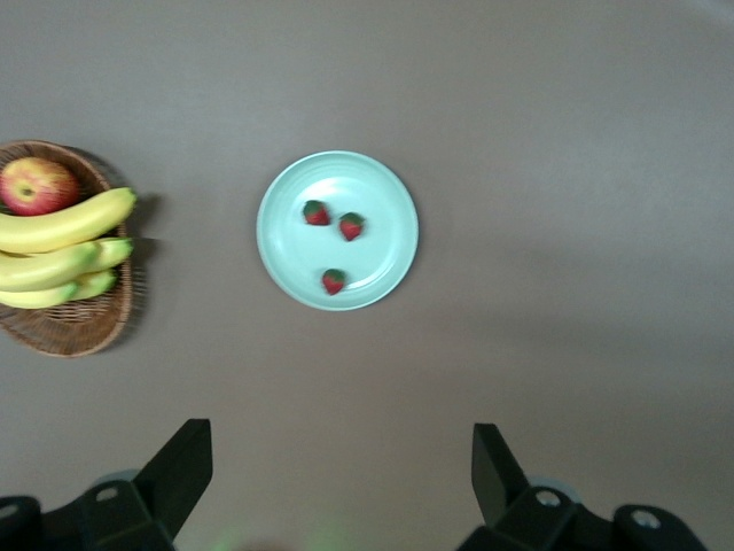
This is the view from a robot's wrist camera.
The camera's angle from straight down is 12°.
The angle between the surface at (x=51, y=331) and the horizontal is 31°.
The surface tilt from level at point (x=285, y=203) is 23°.
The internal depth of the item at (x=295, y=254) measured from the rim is 18 millimeters.
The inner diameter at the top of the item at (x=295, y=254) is 190 millimeters.
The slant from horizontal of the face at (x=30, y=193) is 14°.
